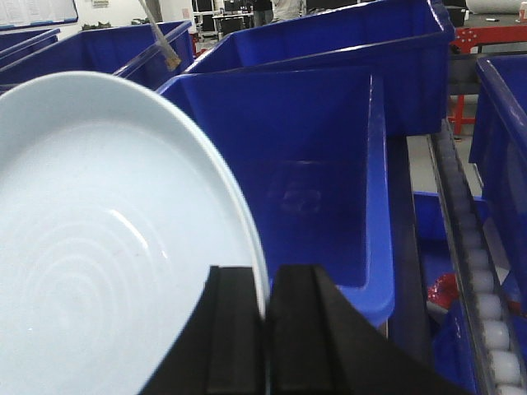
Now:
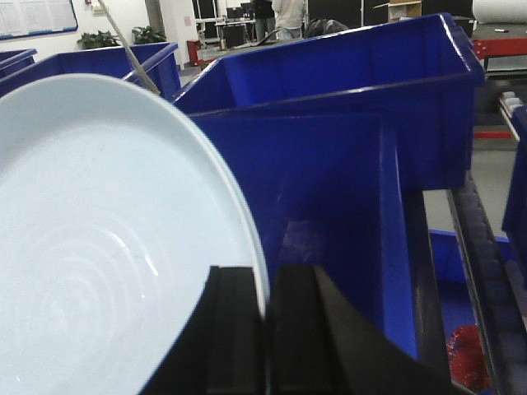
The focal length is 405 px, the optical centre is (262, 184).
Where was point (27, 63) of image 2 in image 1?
[52, 41]
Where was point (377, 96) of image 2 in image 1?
[368, 53]
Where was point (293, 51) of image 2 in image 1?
[297, 24]
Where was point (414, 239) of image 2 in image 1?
[398, 171]
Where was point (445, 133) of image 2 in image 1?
[424, 85]
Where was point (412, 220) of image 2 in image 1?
[396, 158]
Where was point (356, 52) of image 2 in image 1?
[352, 26]
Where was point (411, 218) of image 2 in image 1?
[396, 157]
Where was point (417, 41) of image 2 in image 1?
[405, 16]
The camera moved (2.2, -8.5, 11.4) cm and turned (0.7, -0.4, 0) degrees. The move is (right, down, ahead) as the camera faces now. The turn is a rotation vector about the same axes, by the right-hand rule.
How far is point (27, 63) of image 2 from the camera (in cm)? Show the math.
Same point in image 1: (52, 41)
Lens distortion: small
With the camera's turn undone = (52, 41) rotated by (-0.7, 0.4, 0) degrees = (56, 47)
Disparity in x = 56 - 27 = 29 px
Pixels from centre = 56 - 262 = -206 px
Depth = (focal length × move right - pixels from centre × move ahead) / disparity = (405 × 2.2 - (-206) × 11.4) / 29 = (891 - (-2348.4)) / 29 = 3239.4 / 29 = 111.7 cm
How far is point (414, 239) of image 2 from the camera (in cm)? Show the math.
Same point in image 1: (398, 171)
Lens distortion: small
With the camera's turn undone = (398, 171) rotated by (-0.7, 0.4, 0) degrees = (401, 176)
Disparity in y = 176 - 239 = -63 px
Pixels from centre = 176 - 184 = -8 px
Depth = (focal length × move down - pixels from centre × move ahead) / disparity = (405 × (-8.5) - (-8) × 11.4) / (-63) = (-3442.5 - (-91.2)) / (-63) = -3351.3 / (-63) = 53.2 cm
